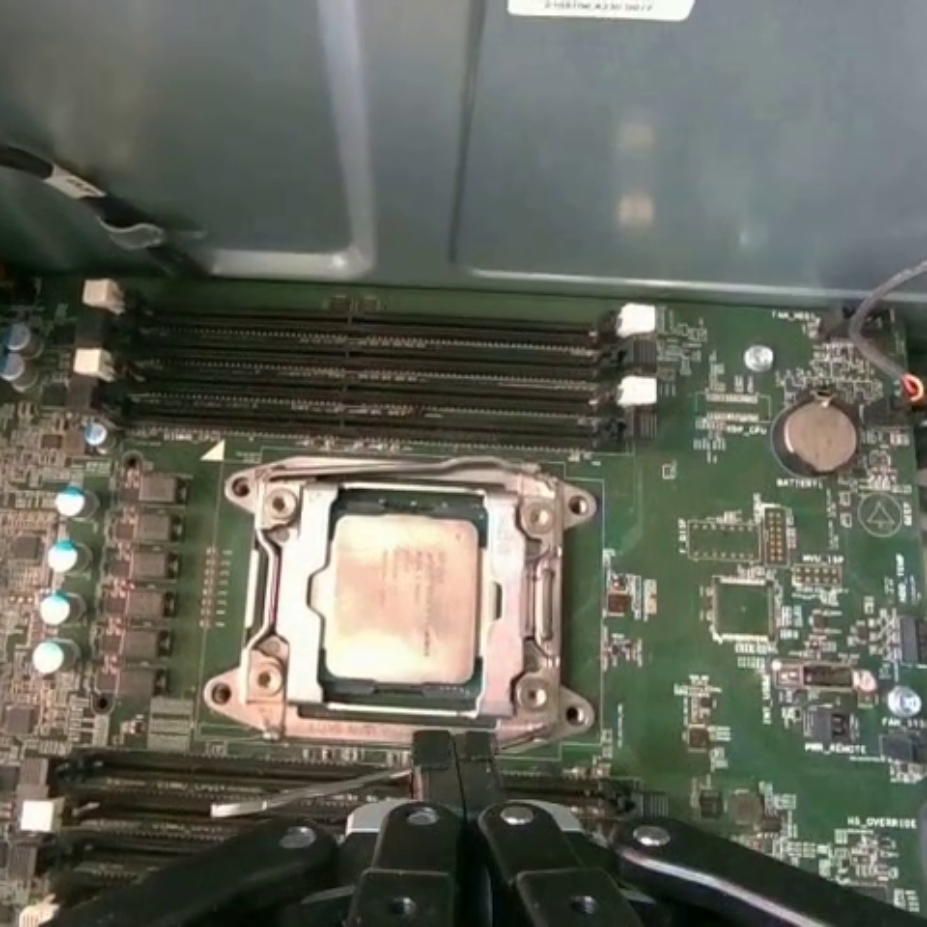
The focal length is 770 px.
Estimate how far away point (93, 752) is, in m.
0.196
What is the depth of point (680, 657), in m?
0.205
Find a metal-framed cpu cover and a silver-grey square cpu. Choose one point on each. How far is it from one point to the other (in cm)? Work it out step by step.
Metal-framed cpu cover: pixel (537, 578), depth ≈ 20.3 cm
Silver-grey square cpu: pixel (406, 611), depth ≈ 20.0 cm
Gap in the image plane ≈ 3.6 cm
Depth gap = 20.3 - 20.0 = 0.3 cm
Total distance = √(gap in the image plane² + depth gap²) = √(3.6² + 0.3²) = 3.6 cm
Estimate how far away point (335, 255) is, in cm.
21.9
